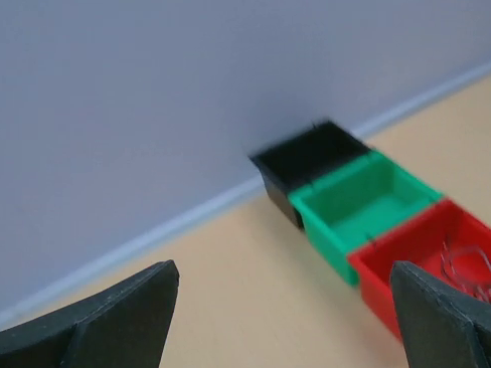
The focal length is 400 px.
Question: At what distance from the camera does the green bin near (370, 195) appear, in meters?
Answer: Maybe 0.553 meters.

Question: Horizontal alignment with the green bin requires moving which way, left or right?
Answer: My answer: right.

